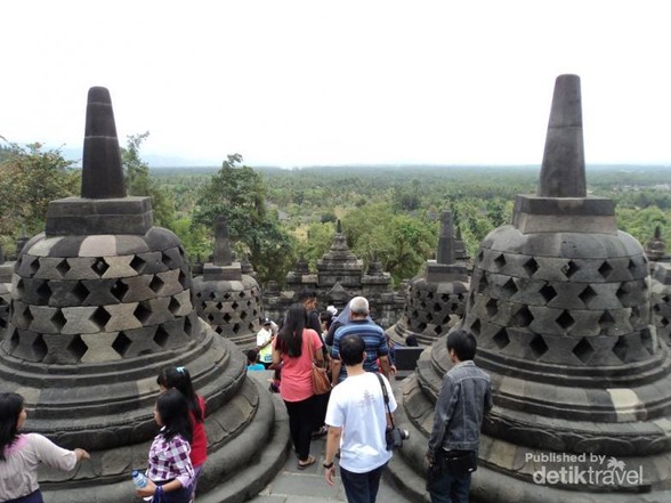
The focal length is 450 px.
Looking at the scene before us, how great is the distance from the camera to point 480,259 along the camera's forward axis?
15.3 ft

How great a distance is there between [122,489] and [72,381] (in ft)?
3.44

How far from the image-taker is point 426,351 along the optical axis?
5524 millimetres

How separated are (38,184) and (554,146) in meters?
23.5

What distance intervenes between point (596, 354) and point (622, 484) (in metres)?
1.04

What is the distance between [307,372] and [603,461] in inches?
103

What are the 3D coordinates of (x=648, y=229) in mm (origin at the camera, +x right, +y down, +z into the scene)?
(41628, -2871, 59961)

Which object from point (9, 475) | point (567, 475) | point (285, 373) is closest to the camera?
point (9, 475)

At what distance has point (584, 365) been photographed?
159 inches

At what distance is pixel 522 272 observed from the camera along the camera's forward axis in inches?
166

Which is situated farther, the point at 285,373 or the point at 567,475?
the point at 285,373

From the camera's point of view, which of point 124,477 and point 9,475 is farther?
point 124,477

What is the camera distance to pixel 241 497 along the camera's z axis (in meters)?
3.99

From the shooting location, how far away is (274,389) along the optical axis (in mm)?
4998

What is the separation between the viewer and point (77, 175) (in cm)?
2275

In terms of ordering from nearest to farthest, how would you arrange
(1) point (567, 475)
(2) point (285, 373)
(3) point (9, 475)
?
(3) point (9, 475), (1) point (567, 475), (2) point (285, 373)

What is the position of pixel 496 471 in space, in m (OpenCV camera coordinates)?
(1.38, 1.88, 3.86)

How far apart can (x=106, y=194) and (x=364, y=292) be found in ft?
40.5

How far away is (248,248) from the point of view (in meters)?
30.2

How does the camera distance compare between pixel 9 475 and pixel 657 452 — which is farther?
pixel 657 452

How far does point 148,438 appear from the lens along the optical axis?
13.1ft

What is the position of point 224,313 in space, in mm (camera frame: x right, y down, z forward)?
(-2684, 1488, 10888)

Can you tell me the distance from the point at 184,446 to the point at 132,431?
4.12 ft
